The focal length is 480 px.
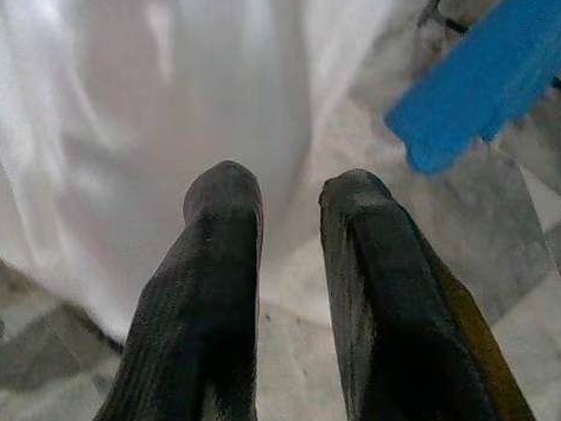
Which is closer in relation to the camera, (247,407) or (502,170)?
(247,407)

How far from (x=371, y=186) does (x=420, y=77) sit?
3.315 feet

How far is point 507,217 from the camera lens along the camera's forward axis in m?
0.944

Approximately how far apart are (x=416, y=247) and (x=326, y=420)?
75.7 centimetres

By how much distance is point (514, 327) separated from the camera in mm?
881

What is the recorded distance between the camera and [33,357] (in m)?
0.682

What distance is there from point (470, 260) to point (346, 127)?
333mm

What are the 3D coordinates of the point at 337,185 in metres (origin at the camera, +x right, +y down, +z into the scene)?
(0.012, -0.005, 0.102)

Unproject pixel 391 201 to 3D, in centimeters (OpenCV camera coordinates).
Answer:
(2.1, -0.2, 9.1)

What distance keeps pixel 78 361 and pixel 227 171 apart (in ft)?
2.293

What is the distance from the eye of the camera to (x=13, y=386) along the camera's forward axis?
2.185 feet

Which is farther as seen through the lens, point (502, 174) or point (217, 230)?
point (502, 174)

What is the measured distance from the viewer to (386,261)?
0.216ft

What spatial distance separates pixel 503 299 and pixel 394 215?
35.86 inches

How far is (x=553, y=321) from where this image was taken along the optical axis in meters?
0.899

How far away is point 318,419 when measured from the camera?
75.3 cm

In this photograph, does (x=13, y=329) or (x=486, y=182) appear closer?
(x=13, y=329)

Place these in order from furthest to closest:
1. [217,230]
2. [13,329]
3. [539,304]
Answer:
[539,304], [13,329], [217,230]

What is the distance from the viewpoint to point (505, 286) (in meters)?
0.900

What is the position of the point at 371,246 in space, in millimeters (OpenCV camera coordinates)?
(13, 5, 69)

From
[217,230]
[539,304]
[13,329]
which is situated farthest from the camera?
[539,304]

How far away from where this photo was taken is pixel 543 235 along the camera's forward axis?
0.947 metres

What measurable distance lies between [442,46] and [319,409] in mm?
796
